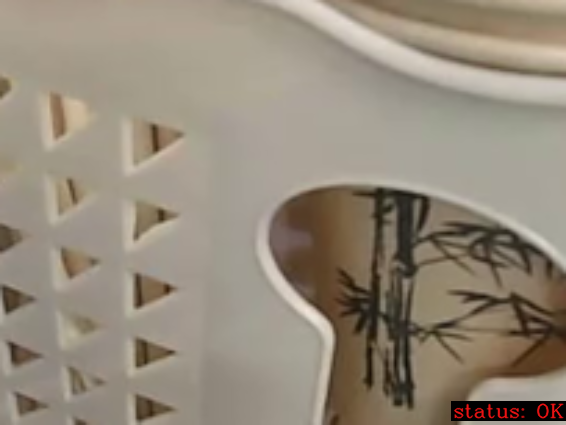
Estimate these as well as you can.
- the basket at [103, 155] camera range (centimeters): 16
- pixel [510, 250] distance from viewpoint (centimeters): 14
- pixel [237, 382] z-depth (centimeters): 18
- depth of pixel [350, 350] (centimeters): 17
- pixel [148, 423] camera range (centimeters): 19
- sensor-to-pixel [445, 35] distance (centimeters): 13
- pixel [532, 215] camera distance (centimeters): 13
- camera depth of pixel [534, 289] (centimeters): 14
